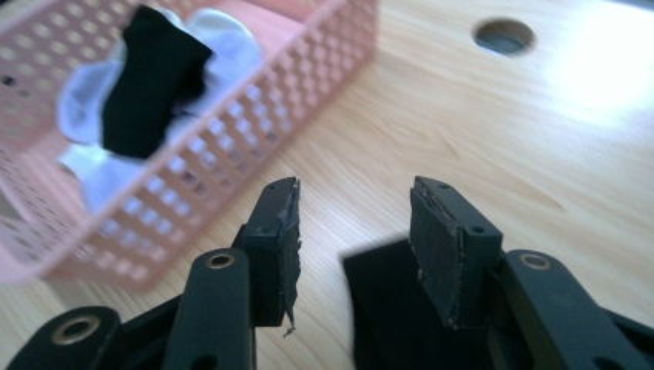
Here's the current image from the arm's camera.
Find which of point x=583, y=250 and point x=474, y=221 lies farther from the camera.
Point x=583, y=250
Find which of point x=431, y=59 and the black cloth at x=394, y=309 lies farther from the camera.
Point x=431, y=59
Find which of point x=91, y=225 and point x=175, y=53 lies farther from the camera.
Point x=175, y=53
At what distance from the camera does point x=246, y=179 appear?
Approximately 9.4 inches
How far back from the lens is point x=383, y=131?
Approximately 10.1 inches
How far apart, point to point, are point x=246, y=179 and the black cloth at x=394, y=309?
Approximately 5.2 inches
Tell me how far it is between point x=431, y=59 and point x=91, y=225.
Approximately 10.6 inches
